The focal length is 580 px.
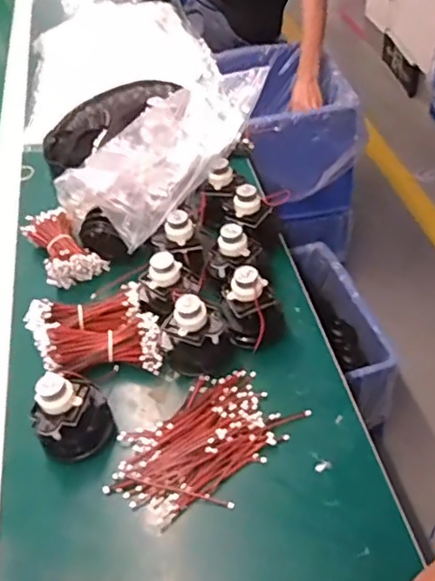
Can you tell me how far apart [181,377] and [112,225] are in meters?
0.21

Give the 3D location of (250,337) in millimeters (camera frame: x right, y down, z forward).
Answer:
(36, 50, 615)

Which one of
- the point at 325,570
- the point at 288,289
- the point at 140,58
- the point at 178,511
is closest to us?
the point at 325,570

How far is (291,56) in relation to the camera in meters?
1.61

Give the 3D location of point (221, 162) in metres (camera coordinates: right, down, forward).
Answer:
(0.006, -0.160, 0.734)

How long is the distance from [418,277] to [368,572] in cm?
142.0

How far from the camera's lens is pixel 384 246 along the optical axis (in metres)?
1.79

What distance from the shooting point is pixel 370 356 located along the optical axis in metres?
1.22

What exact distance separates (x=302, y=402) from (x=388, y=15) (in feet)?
7.87

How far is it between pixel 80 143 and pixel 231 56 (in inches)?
30.55

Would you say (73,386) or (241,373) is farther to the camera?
(241,373)

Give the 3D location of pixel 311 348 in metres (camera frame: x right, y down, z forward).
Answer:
(0.100, 0.062, 0.607)

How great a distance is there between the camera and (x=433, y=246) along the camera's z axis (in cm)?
175.3

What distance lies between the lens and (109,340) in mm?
617

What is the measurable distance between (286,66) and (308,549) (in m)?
1.43

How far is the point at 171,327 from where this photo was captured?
0.58 meters

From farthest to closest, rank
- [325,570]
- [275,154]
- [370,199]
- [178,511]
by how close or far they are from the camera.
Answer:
[370,199]
[275,154]
[178,511]
[325,570]

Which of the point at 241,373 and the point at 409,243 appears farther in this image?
the point at 409,243

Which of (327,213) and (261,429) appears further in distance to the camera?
(327,213)

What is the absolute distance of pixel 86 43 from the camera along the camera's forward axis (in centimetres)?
110.1

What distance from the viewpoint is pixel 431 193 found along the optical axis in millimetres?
1762

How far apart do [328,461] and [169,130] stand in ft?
1.69

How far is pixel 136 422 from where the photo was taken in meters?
0.58
